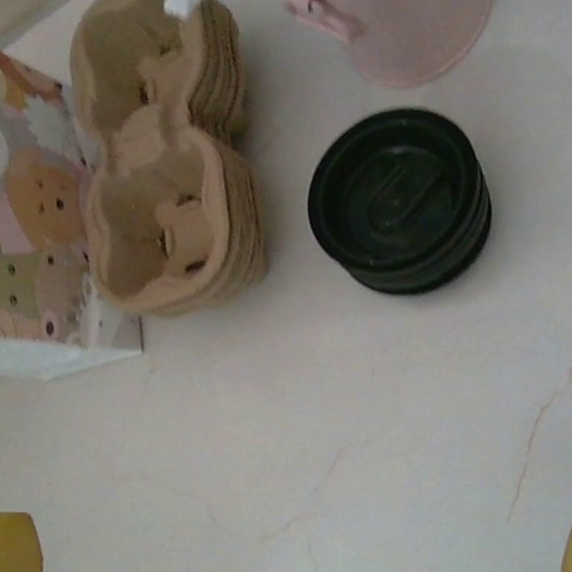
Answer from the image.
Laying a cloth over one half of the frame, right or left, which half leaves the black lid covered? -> Right
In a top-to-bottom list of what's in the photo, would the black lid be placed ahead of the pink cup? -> No
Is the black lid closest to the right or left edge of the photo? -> Right
